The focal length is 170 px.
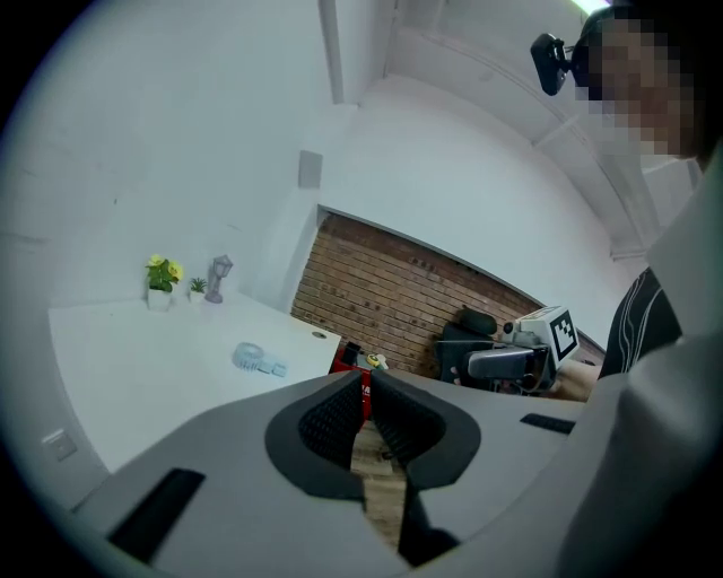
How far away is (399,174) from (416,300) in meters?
0.879

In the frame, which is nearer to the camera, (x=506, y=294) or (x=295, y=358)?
(x=295, y=358)

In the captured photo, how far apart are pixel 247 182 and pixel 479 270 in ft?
4.745

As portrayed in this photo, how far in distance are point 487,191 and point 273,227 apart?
4.917 ft

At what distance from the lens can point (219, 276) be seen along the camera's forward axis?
551 millimetres

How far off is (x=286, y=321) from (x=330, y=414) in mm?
732

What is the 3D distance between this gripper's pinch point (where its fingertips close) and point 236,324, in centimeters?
58.3

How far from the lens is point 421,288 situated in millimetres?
1187

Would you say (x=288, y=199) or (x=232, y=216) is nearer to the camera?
(x=232, y=216)

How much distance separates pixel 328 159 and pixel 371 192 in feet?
1.083

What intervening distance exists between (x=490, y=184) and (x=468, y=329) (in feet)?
3.639

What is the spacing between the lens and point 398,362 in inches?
47.04

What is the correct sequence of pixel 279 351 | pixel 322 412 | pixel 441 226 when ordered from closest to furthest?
pixel 322 412 < pixel 279 351 < pixel 441 226

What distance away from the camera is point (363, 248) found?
117.5 centimetres

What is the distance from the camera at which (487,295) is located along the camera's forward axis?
1.184 meters

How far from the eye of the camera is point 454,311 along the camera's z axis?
1.191m

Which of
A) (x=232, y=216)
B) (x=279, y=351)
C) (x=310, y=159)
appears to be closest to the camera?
(x=279, y=351)

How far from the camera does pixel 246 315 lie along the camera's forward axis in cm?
59.4

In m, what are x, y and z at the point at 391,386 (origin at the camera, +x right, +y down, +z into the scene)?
(0.015, 0.051, 0.079)

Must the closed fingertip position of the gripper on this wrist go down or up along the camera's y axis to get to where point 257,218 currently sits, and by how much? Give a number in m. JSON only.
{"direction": "up", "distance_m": 0.394}

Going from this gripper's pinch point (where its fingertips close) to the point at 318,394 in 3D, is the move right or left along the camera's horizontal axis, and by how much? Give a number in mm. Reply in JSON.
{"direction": "left", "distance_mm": 28}

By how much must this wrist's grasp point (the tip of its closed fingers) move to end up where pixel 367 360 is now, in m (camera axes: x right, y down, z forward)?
(0.028, 0.442, 0.976)

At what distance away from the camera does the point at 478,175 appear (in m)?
1.001

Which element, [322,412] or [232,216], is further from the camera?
[232,216]

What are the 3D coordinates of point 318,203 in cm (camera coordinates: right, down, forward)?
(-28.3, -53.2, 100.9)

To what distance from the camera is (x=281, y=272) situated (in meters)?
0.970

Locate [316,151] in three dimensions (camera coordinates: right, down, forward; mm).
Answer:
(-256, -761, 796)
